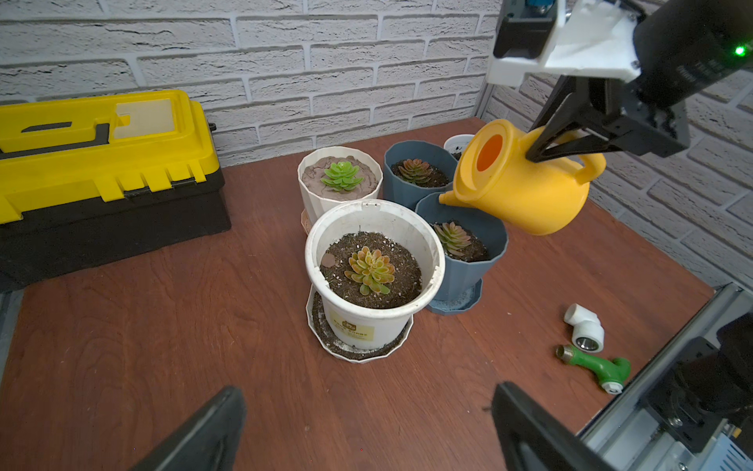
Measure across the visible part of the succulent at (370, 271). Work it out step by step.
Real span: about 5.8 cm
Edge pixels: (362, 294), (379, 249)
Span in the image = sqrt((379 - 362)^2 + (294 - 249)^2) = 48 px
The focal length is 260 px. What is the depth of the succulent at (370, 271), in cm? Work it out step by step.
Distance from the camera = focal length * real span / span in the image = 260 * 5.8 / 48 = 31.4 cm
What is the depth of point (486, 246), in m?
0.418
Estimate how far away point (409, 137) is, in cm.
75.7
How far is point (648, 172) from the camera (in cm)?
59.9
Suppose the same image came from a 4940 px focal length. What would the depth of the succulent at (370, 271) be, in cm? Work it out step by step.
Distance from the camera = focal length * real span / span in the image = 4940 * 5.8 / 48 = 596.9 cm
